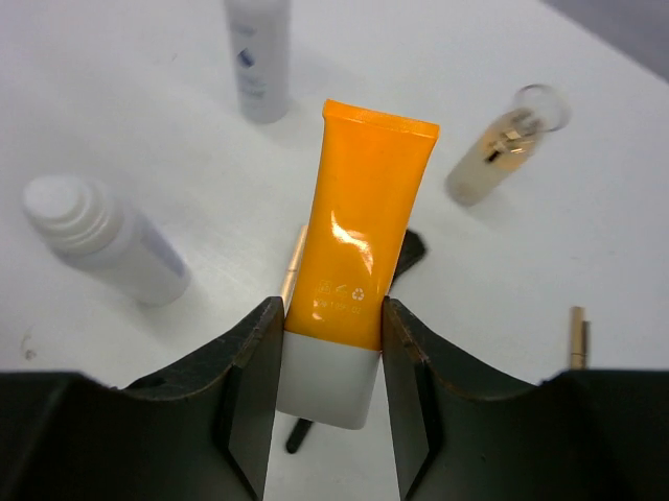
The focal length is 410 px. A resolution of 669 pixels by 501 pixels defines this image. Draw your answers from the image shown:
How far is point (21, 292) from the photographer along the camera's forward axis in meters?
0.30

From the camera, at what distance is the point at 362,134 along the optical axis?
0.14m

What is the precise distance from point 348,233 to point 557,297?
0.29 metres

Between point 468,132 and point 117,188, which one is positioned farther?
point 468,132

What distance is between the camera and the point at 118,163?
0.34 meters

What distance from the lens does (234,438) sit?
75mm

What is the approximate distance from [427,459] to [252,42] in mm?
270

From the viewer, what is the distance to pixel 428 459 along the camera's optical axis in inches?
2.69

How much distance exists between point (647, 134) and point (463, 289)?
0.27m

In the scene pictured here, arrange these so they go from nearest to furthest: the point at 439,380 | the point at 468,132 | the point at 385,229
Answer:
the point at 439,380
the point at 385,229
the point at 468,132

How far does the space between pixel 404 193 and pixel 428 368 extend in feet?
0.23

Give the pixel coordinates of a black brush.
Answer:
[410,251]

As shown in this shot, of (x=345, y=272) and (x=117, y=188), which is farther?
(x=117, y=188)

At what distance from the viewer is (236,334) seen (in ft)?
0.34

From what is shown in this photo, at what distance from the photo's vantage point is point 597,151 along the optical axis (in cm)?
40.3

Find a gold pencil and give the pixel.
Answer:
[296, 266]

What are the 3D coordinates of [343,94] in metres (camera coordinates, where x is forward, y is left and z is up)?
(0.385, -0.012, 0.145)

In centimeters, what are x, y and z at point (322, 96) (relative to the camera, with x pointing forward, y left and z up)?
(38.1, 0.8, 14.2)

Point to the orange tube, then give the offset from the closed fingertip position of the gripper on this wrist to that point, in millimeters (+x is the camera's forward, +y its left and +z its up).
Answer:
[361,230], offset (-12, -10, 27)

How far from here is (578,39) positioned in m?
0.45
